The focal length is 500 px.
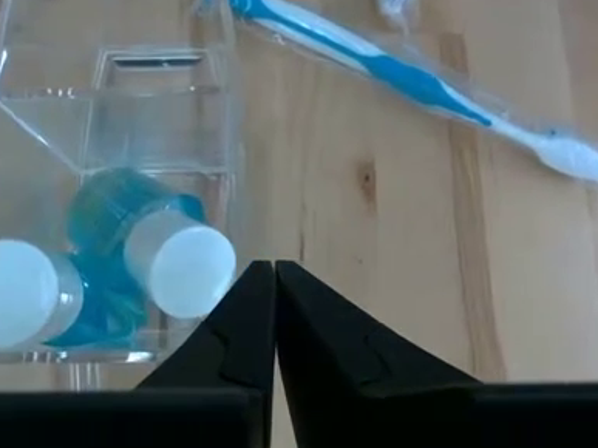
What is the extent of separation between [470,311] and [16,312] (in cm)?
16.9

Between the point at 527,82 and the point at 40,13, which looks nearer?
the point at 40,13

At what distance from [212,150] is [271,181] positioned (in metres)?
0.028

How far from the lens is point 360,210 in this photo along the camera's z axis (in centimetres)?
21.2

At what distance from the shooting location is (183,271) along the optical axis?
103 mm

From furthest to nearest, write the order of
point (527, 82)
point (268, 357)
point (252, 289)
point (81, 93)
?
point (527, 82), point (81, 93), point (252, 289), point (268, 357)

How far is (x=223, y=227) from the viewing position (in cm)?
20.3

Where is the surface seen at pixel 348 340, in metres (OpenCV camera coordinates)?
(0.006, 0.016, 0.071)

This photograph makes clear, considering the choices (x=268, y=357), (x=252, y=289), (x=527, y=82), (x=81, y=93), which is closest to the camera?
(x=268, y=357)

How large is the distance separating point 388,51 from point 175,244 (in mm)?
158

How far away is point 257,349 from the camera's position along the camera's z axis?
68 millimetres

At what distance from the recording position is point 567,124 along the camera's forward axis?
9.05 inches

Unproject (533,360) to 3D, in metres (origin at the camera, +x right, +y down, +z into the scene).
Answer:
(0.090, 0.053, 0.211)

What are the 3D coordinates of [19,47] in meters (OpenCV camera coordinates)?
(-0.123, -0.078, 0.204)

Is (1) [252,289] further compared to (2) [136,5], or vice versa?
(2) [136,5]

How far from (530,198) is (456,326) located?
0.063 m

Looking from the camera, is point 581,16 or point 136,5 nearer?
point 136,5

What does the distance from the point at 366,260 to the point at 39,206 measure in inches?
5.32

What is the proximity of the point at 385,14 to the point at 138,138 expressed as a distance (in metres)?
0.122

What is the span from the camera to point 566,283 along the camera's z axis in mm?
218

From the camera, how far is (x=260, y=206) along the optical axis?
0.207 meters

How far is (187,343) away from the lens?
6.9cm

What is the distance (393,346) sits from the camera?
0.071 m
